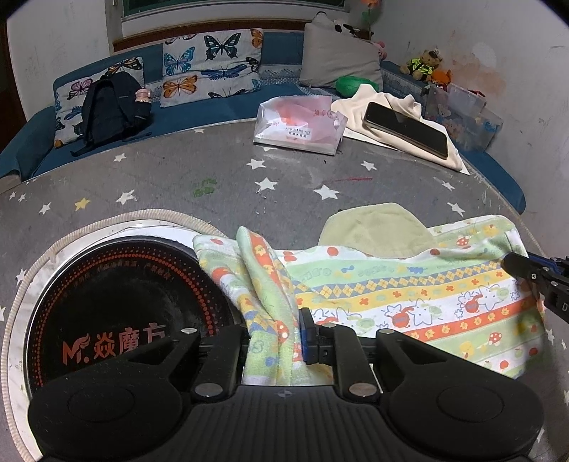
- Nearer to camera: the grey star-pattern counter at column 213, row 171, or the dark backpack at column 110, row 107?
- Should be the grey star-pattern counter.
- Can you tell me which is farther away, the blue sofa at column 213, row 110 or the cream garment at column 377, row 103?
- The blue sofa, I'd say.
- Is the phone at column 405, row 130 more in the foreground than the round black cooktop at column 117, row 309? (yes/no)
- no
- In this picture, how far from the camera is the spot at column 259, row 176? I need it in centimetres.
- About 31.4 cm.
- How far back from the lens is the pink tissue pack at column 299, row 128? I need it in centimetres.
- Around 33.8 cm.
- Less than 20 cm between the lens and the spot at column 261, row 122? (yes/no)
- no
